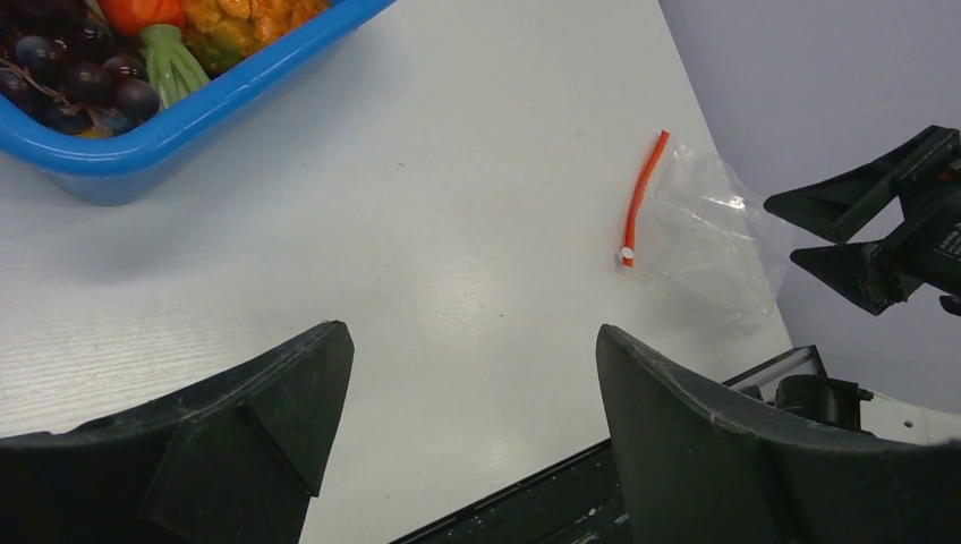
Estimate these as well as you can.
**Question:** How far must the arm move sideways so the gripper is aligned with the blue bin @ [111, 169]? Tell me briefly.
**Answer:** It comes to 7 inches to the left.

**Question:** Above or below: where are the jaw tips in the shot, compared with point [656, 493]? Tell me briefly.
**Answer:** In the shot, the jaw tips are above point [656, 493].

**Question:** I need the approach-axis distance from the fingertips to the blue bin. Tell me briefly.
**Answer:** The blue bin is 4 inches ahead.

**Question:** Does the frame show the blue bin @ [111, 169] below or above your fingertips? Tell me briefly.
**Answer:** In the frame, the blue bin @ [111, 169] is above the fingertips.

